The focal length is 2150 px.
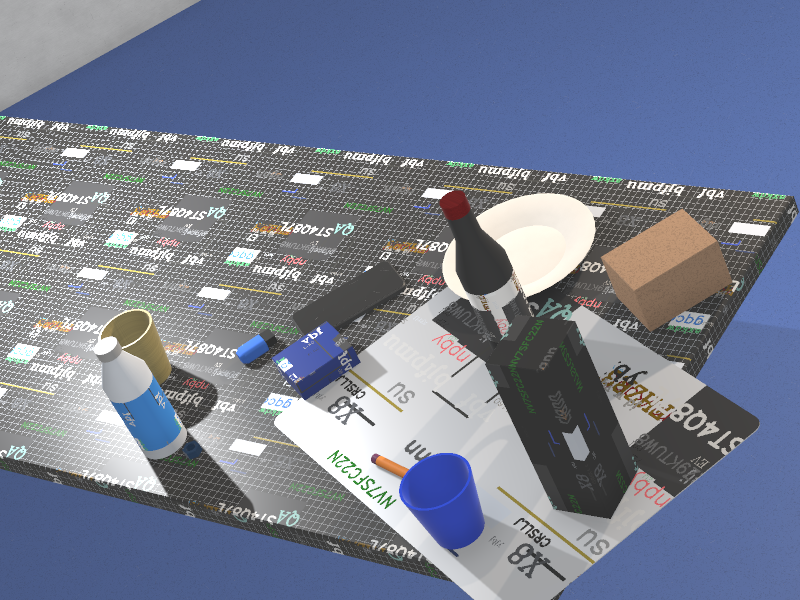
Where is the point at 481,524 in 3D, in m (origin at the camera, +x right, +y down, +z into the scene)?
(0.086, 0.238, 2.278)

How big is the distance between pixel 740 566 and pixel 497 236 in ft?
2.392

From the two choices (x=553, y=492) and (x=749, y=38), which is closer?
(x=553, y=492)

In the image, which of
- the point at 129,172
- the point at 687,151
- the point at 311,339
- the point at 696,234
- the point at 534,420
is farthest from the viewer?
the point at 687,151

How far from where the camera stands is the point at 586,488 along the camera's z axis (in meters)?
2.208

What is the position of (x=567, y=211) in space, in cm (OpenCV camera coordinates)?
(20.4, -10.8, 261.5)

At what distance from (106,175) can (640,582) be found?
0.971m

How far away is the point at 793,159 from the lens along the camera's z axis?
3.709 m

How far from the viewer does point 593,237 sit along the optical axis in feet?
8.367

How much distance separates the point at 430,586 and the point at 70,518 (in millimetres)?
755

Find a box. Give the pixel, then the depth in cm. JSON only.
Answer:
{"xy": [562, 415], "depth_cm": 213.5}

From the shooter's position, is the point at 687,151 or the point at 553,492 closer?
the point at 553,492

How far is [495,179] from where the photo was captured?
2.744 metres

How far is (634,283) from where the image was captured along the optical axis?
2.392 meters

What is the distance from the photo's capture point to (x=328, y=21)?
15.194 ft

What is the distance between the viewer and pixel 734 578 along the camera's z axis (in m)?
3.063

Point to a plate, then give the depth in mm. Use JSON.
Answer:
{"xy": [534, 239], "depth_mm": 2615}

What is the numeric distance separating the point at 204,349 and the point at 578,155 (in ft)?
4.610

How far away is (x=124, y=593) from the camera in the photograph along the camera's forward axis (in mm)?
3513
